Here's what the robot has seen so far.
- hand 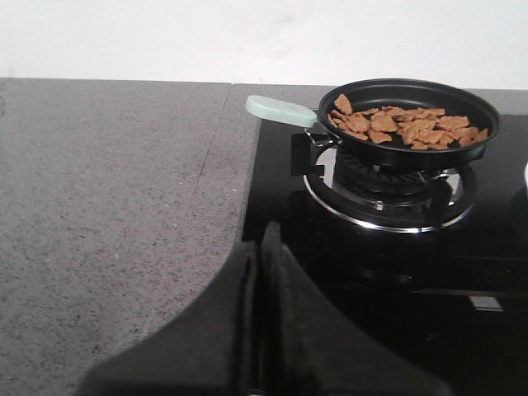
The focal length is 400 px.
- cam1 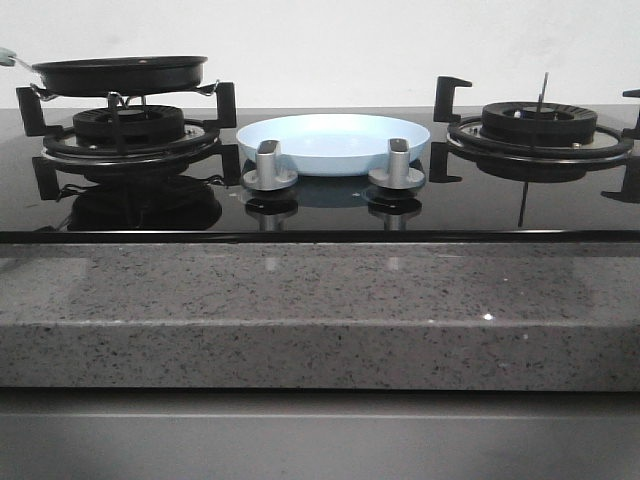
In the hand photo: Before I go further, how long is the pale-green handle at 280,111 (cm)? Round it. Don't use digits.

six centimetres

